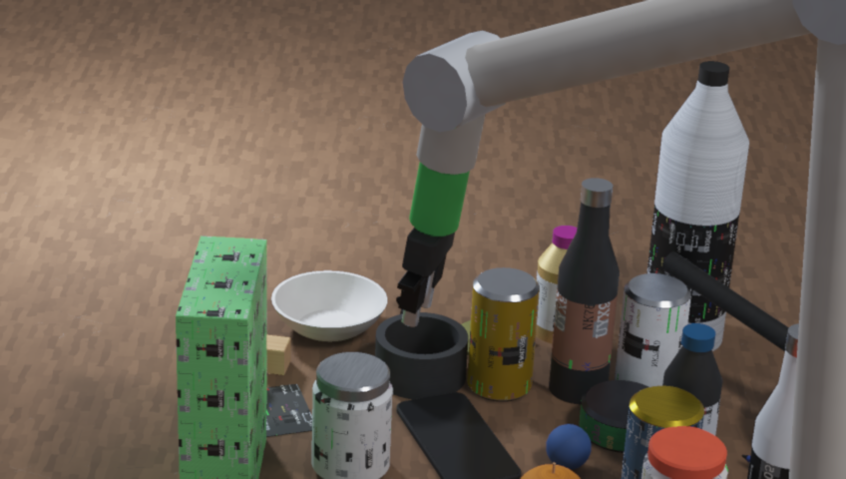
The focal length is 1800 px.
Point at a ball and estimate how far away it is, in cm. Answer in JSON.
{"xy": [569, 446], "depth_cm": 168.5}
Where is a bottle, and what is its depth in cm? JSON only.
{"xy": [701, 189], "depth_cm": 181.8}
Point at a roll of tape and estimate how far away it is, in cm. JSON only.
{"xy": [428, 367], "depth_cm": 179.1}
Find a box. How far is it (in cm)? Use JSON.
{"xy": [222, 360], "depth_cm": 152.5}
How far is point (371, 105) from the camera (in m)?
2.47
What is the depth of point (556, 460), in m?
1.69
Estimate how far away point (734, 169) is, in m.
1.82
